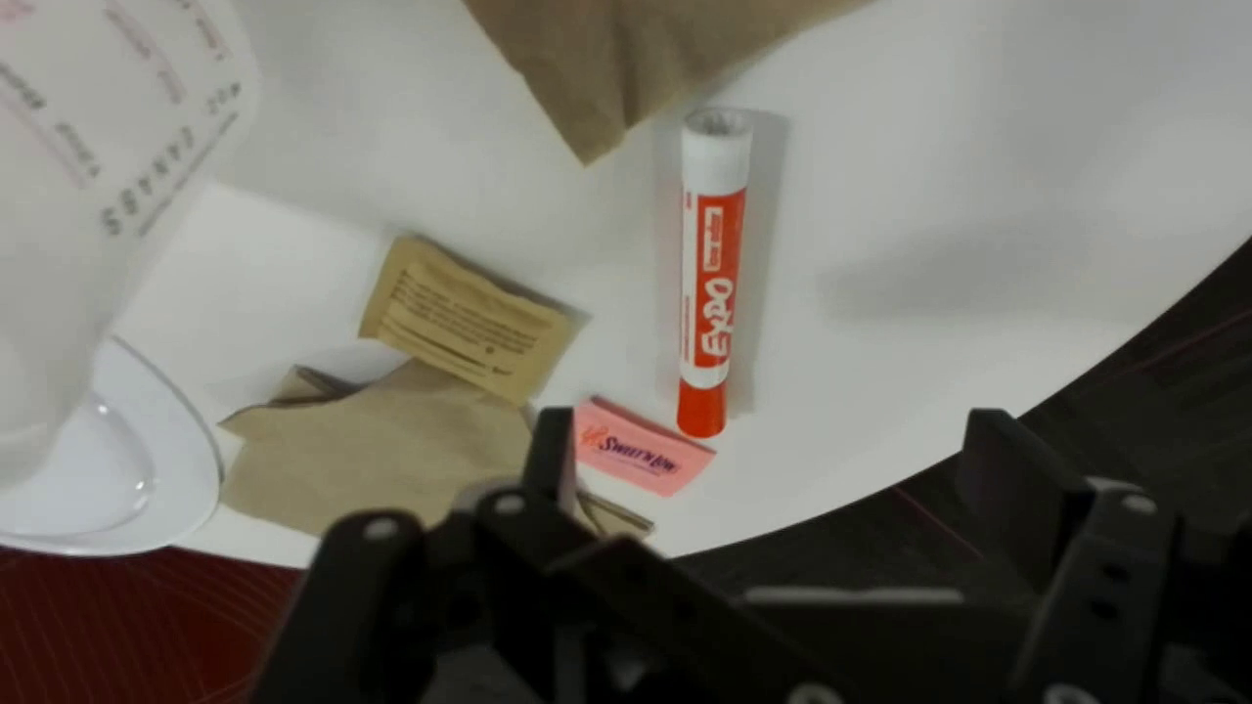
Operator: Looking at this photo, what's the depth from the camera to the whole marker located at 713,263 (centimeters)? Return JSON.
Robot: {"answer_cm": 21.1}
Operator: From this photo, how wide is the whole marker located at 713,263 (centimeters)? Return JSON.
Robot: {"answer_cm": 1.8}
